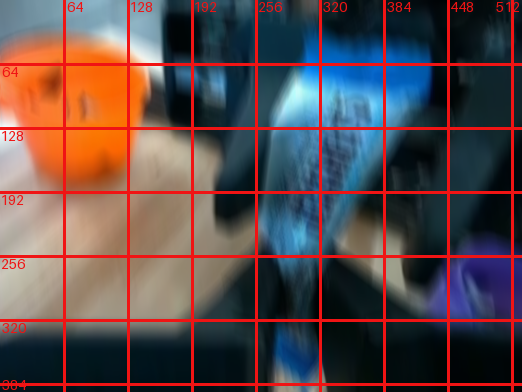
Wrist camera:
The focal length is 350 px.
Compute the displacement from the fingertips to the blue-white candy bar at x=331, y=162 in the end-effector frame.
Right 0.2 inches, up 1.4 inches and back 0.7 inches.
